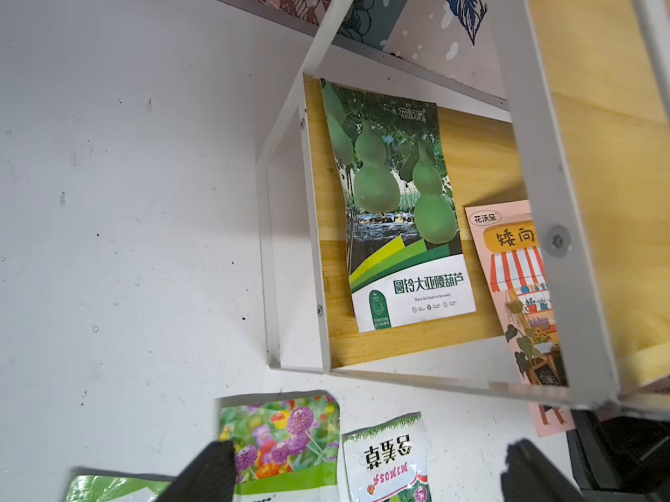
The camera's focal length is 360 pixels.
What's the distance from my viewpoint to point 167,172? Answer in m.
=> 0.380 meters
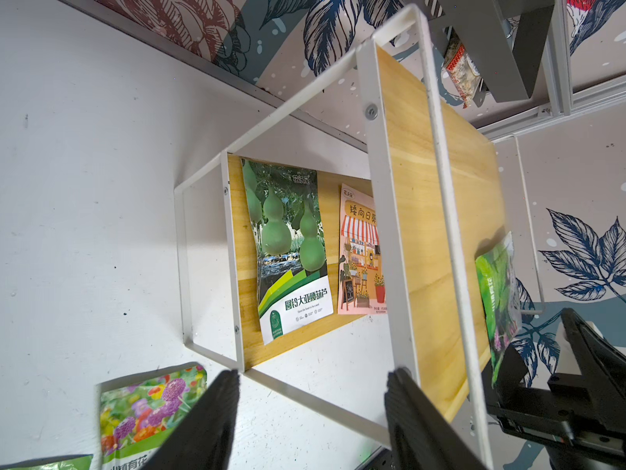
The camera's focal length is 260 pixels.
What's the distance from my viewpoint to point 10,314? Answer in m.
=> 0.260 meters
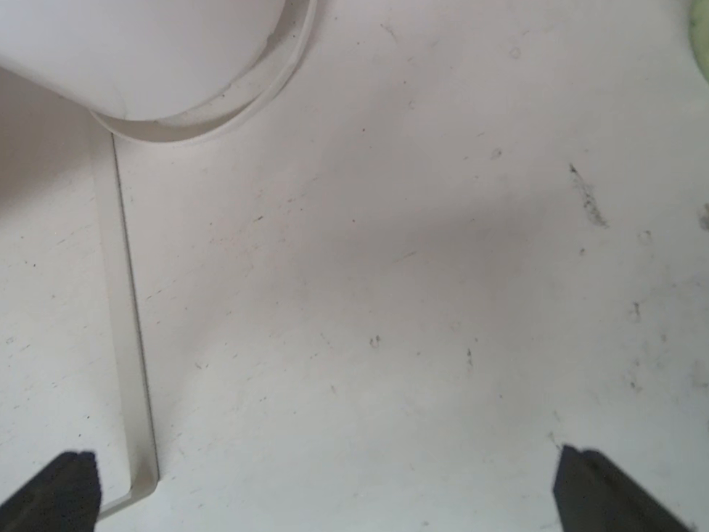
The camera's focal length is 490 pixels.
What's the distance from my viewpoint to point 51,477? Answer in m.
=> 0.086 meters
